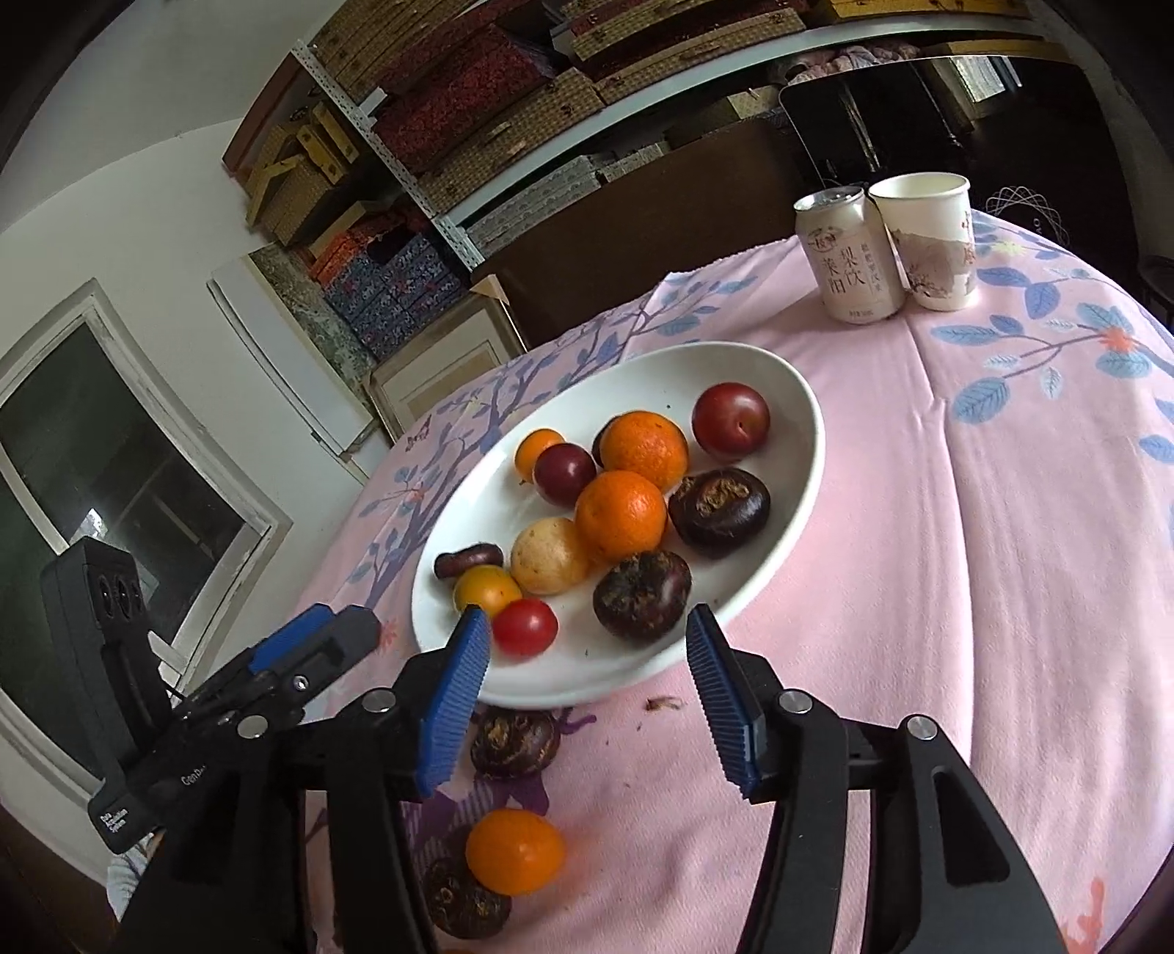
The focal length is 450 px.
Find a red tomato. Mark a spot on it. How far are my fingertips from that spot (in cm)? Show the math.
Where the fingertips would meet: pixel (593, 625), depth ≈ 12.9 cm
Red tomato: pixel (527, 624), depth ≈ 19.9 cm
Forward = object depth - fingertip depth = 19.9 - 12.9 = 7.0 cm
Right of the fingertips ≈ -2.9 cm
Down from the fingertips ≈ 2.0 cm
Total distance = sqrt(forward^2 + right^2 + down^2) = sqrt(7.0^2 + (-2.9)^2 + 2.0^2) = 7.8 cm
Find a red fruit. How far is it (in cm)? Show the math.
Pixel: (731, 415)
Opposite edges: (711, 387), (750, 453)
Apparent size = sqrt((750 - 711)^2 + (453 - 387)^2) = 77 px
Physical size ≈ 3.9 cm
Distance from the camera = focal length * physical size / apparent size = 450 * 3.9 / 77 = 22.8 cm
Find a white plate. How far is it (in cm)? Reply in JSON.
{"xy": [588, 664], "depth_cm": 18.9}
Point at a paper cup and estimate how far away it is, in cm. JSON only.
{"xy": [923, 207], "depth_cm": 16.5}
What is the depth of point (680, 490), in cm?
20.4
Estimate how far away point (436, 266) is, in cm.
120.1
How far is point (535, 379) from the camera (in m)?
0.506
